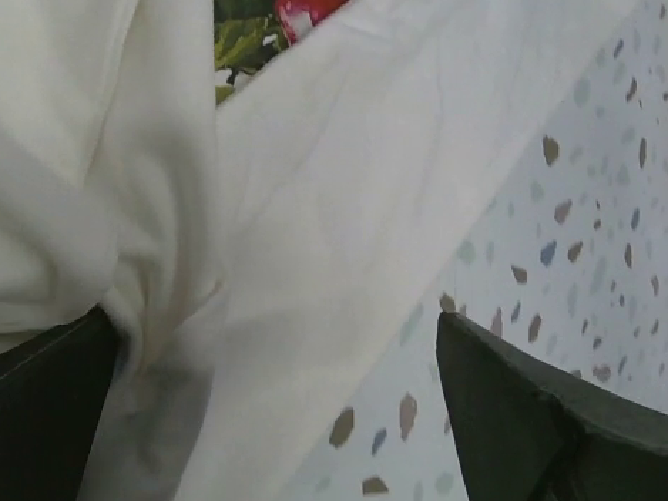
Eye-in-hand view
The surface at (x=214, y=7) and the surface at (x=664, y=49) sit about 360 millimetres from each other.
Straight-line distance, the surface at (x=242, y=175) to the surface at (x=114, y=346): 65 millimetres.
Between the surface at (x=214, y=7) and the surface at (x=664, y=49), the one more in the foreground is the surface at (x=214, y=7).
